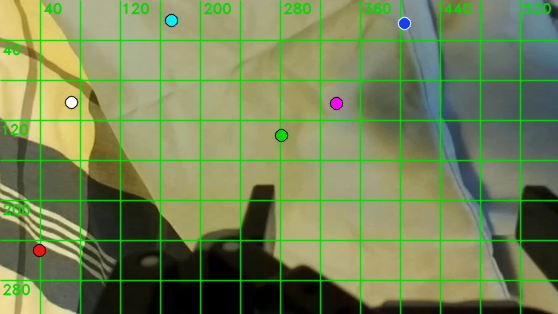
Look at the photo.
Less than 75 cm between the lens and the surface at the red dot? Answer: Yep.
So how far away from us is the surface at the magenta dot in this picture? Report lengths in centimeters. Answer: 24.8 cm.
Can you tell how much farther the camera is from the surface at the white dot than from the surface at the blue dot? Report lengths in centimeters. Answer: 15.3 cm.
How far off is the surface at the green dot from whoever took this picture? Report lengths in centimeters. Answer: 26.9 cm.
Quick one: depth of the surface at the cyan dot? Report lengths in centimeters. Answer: 29.4 cm.
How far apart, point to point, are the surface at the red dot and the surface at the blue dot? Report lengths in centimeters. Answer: 40.3 cm.
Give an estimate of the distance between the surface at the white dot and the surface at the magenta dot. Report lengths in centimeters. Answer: 24.0 cm.
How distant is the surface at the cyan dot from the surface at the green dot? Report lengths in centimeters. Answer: 10.5 cm.
